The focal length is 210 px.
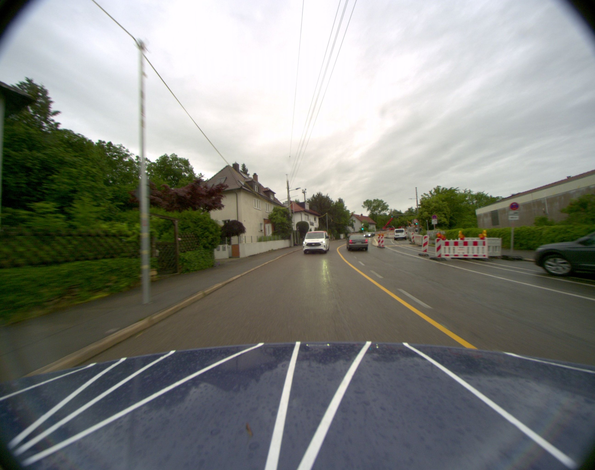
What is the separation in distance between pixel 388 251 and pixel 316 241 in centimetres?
600

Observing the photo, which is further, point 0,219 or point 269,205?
point 269,205

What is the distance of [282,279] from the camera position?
8.30 meters

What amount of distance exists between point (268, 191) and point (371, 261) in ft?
76.8

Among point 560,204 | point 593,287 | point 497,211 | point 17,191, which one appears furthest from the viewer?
point 497,211

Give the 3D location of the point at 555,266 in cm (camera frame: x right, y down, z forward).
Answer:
(828, 95, 674)

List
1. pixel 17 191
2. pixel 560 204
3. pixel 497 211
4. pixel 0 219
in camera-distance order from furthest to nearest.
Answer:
pixel 497 211 → pixel 560 204 → pixel 17 191 → pixel 0 219

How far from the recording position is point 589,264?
586cm

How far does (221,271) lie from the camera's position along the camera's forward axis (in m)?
10.1

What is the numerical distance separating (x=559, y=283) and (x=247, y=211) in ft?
74.3

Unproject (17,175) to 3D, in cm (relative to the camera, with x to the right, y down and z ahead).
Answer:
(-1536, -336, 1142)

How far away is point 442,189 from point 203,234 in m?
65.9

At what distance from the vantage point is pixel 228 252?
1642 centimetres

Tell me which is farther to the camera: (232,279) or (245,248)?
(245,248)

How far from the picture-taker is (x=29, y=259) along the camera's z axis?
14.6 feet

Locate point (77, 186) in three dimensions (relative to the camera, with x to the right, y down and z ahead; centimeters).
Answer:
(-1123, -260, 1062)

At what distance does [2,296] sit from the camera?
386 cm

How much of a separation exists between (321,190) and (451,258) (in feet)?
151

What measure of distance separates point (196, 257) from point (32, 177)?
32.7 feet

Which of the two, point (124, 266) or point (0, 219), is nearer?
point (124, 266)

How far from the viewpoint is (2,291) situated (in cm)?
387

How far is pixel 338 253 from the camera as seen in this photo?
17399 mm

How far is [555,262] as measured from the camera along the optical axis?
678cm
